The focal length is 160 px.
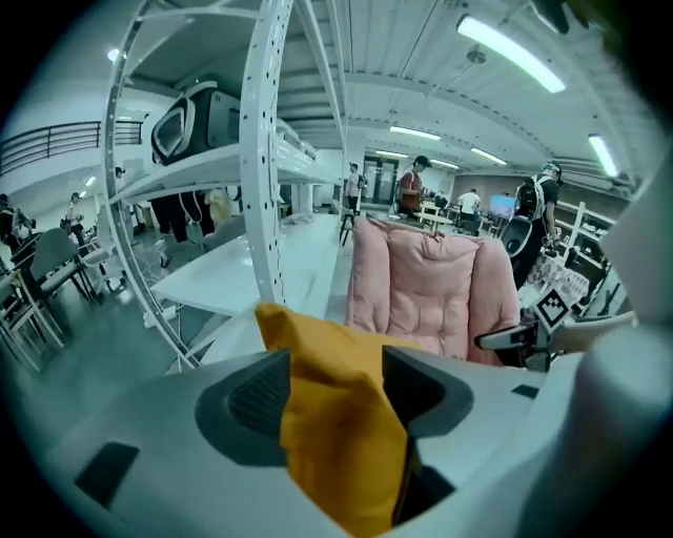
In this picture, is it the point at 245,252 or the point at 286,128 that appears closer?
the point at 286,128

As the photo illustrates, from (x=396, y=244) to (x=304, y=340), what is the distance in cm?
46.6

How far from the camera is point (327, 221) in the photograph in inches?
63.40

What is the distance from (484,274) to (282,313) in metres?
0.689

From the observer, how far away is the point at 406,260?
1.647ft

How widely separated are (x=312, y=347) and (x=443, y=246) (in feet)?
1.821

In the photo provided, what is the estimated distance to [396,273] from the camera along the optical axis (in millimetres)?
517

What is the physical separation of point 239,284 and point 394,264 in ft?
1.726

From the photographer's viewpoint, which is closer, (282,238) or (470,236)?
(470,236)

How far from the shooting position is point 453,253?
48.5 cm

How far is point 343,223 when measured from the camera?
2.159 metres

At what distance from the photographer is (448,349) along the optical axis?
478 mm

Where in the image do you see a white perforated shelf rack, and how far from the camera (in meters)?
(263,159), 0.161 meters

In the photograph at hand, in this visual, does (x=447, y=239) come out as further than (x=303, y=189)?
No

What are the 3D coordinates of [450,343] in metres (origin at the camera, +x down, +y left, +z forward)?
(0.270, -0.421, 0.484)

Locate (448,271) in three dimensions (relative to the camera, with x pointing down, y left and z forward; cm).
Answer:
(0.4, -39.4, 49.3)

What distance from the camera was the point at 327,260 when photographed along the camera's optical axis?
28.75 inches

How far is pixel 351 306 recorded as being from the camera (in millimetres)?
391
